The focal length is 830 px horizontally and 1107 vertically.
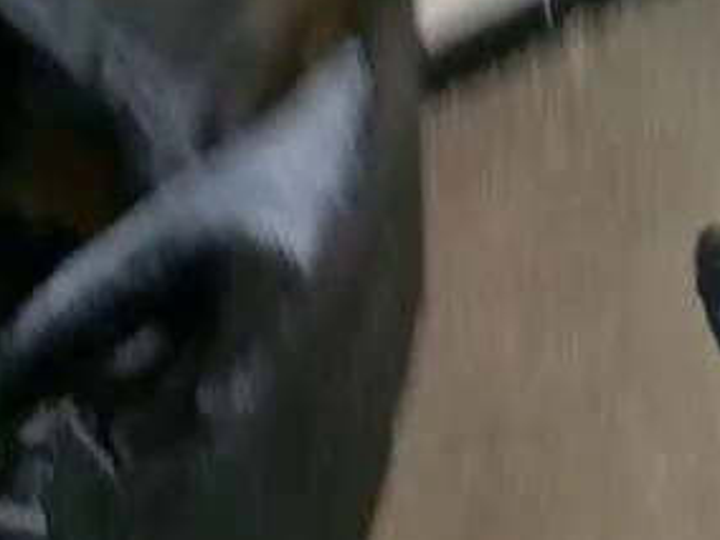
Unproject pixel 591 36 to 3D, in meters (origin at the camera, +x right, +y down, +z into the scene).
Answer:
(0.171, -0.133, 0.650)

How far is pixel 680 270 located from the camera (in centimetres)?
57.8

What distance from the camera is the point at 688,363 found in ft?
1.84

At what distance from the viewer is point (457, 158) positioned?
2.185 feet

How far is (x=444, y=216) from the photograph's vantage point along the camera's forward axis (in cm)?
65.8

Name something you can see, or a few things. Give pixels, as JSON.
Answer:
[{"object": "garbage bag", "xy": [62, 234]}]

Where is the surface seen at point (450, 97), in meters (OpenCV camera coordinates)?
(0.070, -0.105, 0.682)

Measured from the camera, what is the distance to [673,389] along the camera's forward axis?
559 millimetres

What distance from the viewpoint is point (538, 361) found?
596mm

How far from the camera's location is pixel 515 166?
646 mm

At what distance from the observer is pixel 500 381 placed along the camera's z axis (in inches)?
23.67
